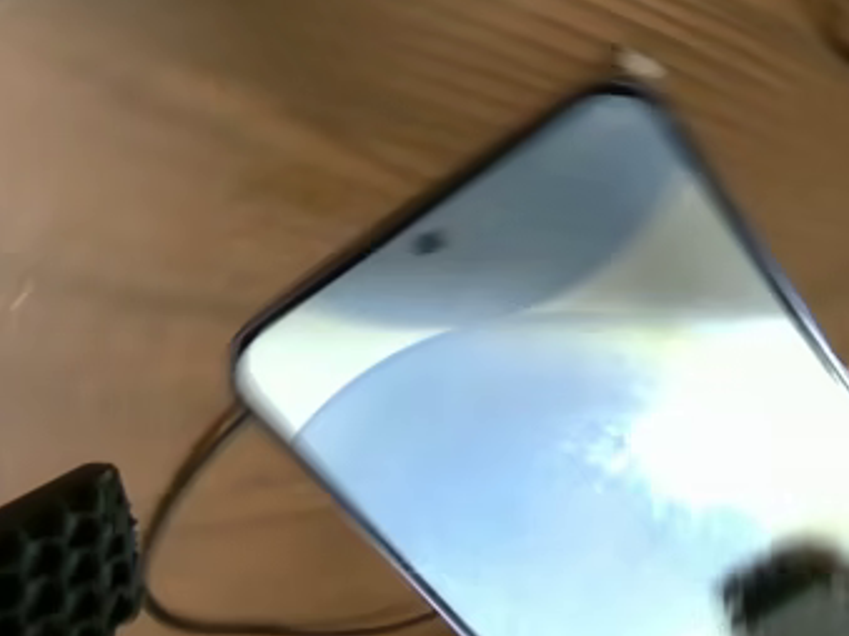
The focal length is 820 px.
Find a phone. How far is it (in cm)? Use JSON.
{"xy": [544, 376], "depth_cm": 11.7}
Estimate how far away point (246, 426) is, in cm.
30.8
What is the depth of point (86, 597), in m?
0.083
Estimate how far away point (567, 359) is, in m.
0.116
